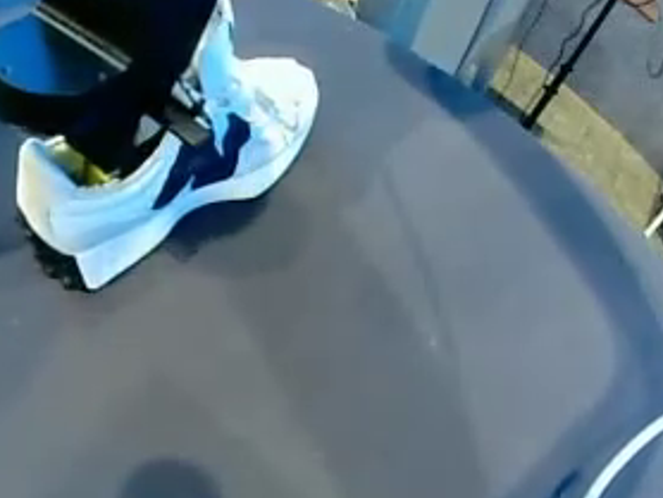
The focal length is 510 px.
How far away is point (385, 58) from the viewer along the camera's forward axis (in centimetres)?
59.1

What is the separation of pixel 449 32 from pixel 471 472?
80.5cm

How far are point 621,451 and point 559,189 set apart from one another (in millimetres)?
290

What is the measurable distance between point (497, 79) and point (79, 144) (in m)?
2.11

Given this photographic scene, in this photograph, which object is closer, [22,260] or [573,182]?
[22,260]

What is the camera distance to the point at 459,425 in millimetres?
370

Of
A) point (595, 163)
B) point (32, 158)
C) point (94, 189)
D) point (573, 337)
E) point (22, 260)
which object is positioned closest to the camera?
point (32, 158)

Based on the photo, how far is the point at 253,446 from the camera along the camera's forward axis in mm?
323

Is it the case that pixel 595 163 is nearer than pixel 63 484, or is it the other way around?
pixel 63 484

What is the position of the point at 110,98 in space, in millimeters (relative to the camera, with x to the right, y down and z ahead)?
(-97, -75, 213)

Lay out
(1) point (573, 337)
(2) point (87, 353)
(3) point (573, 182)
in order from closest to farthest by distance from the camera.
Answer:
(2) point (87, 353) → (1) point (573, 337) → (3) point (573, 182)

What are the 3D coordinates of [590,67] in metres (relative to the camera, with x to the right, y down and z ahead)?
(1.283, -0.931, 2.119)

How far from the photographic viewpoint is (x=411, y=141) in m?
0.52

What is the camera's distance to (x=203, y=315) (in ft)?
1.20

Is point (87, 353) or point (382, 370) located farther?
point (382, 370)

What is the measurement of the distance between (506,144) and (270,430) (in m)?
0.42

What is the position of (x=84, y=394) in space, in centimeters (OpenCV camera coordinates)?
(-17.2, 9.9, 31.2)

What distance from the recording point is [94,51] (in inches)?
8.03

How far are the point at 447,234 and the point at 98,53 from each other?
0.34m

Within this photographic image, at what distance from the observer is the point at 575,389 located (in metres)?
0.42

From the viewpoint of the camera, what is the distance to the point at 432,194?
485 millimetres

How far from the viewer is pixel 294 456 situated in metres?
0.33

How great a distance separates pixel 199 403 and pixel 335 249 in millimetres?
171
